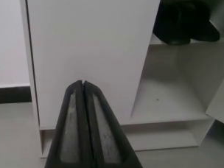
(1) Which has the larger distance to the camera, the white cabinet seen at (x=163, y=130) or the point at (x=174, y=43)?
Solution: white cabinet seen at (x=163, y=130)
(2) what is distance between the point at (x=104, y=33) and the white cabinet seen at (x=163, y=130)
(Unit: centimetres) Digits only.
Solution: 52
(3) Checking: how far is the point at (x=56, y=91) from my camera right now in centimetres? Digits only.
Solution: 59
